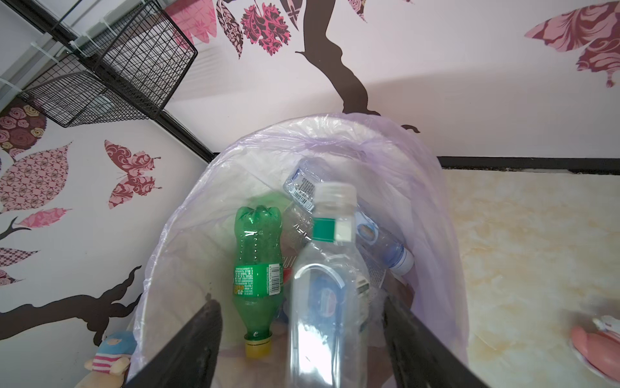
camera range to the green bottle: 26 cm
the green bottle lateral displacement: left 6 cm
